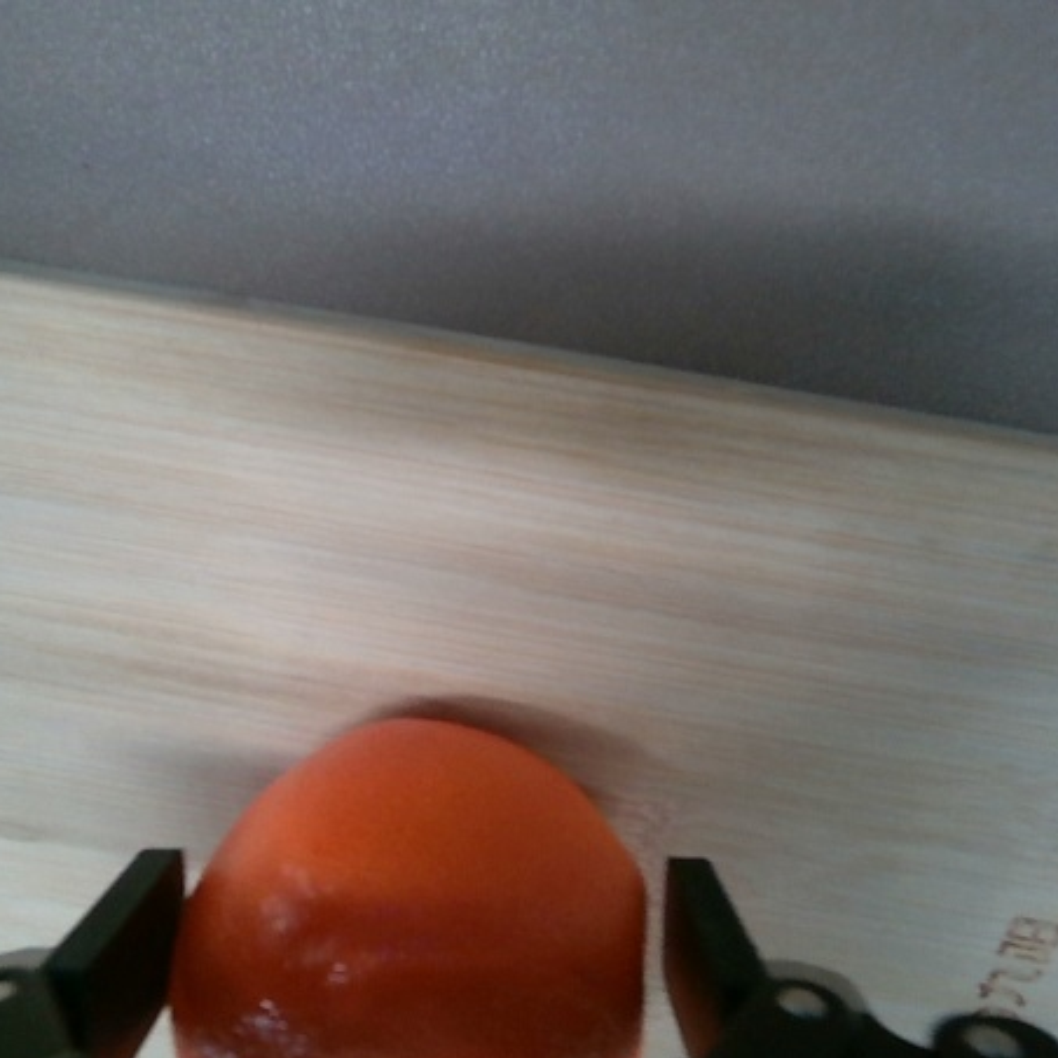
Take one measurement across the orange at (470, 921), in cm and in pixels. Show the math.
Physical size ≈ 6.7 cm
Edges: (183, 921), (642, 921)
Apparent size = 642 − 183 = 459 px
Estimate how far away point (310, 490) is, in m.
0.147
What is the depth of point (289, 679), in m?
0.161
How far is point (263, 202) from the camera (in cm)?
14.2
